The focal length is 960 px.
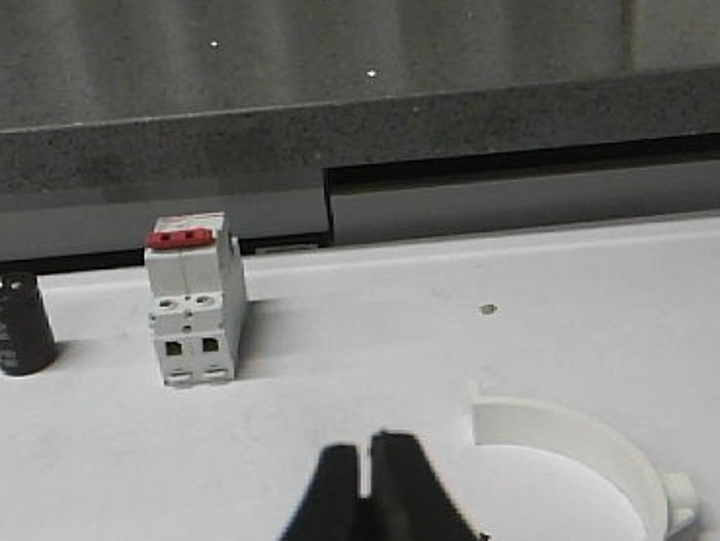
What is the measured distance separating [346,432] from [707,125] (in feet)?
0.899

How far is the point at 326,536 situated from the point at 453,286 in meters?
0.445

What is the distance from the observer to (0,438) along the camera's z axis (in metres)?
0.449

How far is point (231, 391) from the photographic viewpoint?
0.462m

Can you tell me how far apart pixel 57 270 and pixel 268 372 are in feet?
0.639

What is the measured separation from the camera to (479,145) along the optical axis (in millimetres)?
541

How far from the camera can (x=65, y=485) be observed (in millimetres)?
414

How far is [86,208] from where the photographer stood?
22.63 inches

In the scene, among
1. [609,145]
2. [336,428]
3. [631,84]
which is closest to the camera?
[336,428]

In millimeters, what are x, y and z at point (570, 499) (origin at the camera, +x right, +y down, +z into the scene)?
(82, 89, 376)

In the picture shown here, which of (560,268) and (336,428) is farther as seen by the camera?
(560,268)

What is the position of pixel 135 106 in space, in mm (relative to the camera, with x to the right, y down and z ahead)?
(-131, -96, 559)

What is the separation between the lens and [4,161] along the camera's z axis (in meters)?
0.547

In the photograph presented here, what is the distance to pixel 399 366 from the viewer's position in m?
0.468

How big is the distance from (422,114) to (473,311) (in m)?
0.115

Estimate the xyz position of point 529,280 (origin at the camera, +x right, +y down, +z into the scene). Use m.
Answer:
(0.093, 0.005, 0.527)

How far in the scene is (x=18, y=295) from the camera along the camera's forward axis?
1.575ft

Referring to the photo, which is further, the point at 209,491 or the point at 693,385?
the point at 693,385

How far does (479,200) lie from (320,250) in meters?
0.100

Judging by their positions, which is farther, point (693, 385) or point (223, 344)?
point (223, 344)

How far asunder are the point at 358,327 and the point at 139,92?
20.7 centimetres

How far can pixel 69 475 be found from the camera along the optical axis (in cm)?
41.9

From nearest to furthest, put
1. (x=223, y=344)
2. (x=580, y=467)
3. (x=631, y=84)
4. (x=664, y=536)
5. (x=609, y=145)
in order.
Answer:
(x=664, y=536) → (x=580, y=467) → (x=223, y=344) → (x=631, y=84) → (x=609, y=145)
